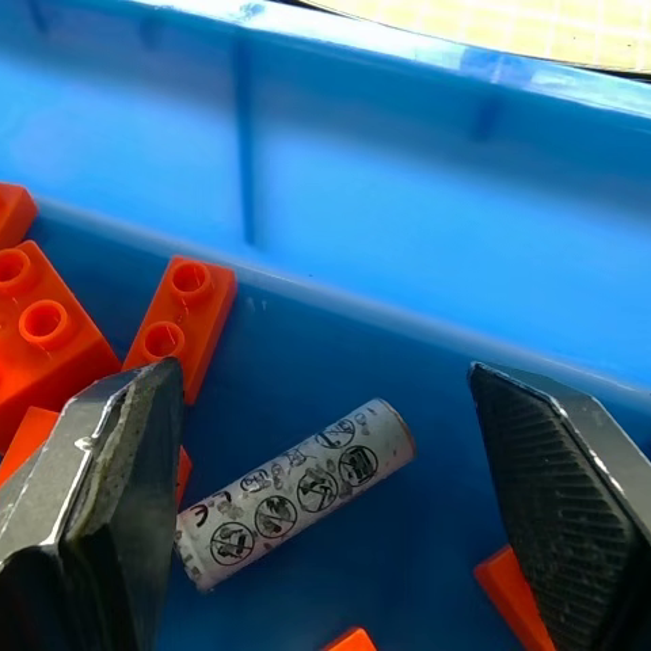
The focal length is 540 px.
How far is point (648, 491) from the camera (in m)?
0.061
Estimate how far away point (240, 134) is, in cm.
10.5
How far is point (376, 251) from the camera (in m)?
0.116
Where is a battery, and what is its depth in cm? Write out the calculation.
Location: (244, 521)
Endpoints: (182, 559), (402, 420)
Span in the image = √((402 − 182)² + (559 − 420)²) = 260 px
Actual span ≈ 4.7 cm
Distance = focal length × actual span ÷ span in the image = 540 × 4.7 ÷ 260 = 9.8 cm
